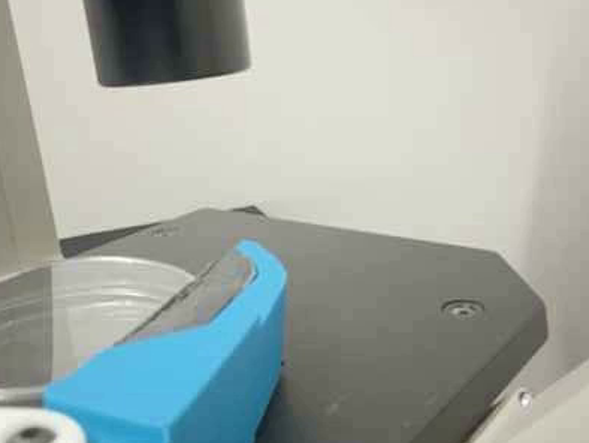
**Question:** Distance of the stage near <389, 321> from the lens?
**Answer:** 17.0 cm

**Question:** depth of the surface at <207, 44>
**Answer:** 17.0 cm

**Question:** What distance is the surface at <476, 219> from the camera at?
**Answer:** 68.0 cm

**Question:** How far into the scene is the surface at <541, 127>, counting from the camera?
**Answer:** 61.1 cm

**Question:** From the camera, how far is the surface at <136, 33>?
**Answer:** 16.6 cm

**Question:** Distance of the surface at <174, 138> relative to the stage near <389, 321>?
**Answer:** 77.9 cm

